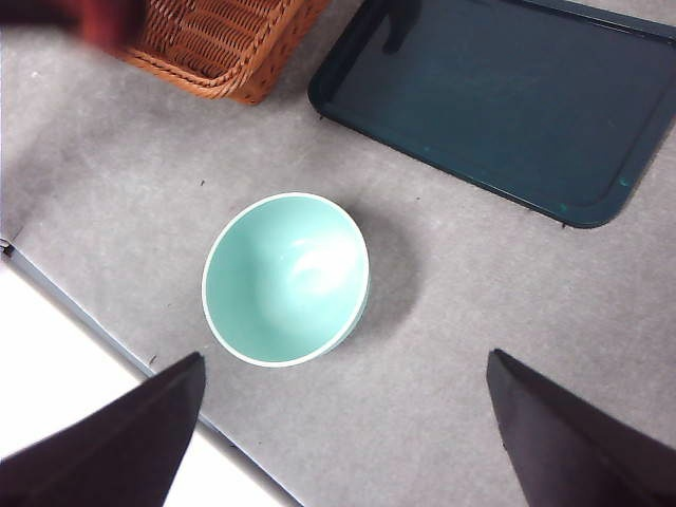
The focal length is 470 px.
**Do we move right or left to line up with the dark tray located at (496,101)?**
right

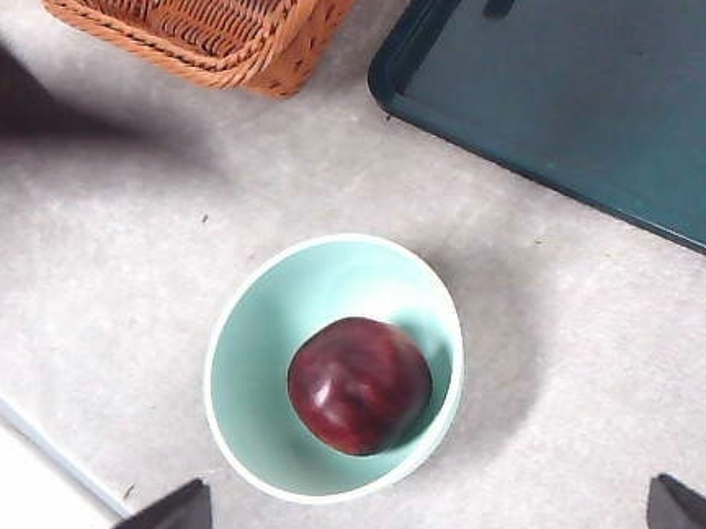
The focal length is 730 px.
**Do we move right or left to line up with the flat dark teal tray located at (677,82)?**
right

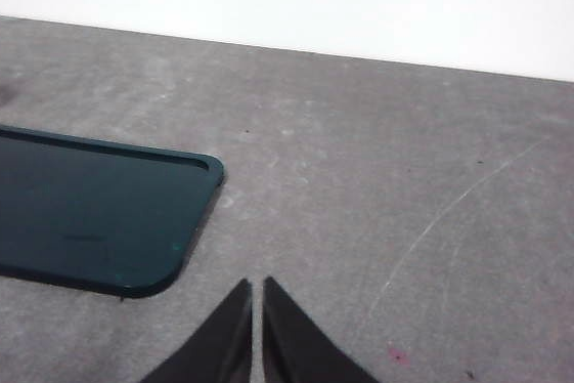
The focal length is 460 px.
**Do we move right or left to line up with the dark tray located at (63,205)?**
left

